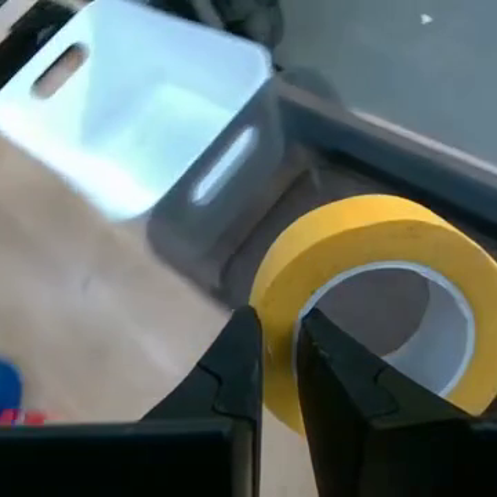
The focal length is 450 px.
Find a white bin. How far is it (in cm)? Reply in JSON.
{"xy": [159, 115], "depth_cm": 37.9}
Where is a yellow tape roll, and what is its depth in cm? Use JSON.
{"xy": [372, 232], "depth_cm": 9.7}
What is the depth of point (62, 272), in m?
0.344
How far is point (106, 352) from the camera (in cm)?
30.2
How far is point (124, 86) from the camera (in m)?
0.392
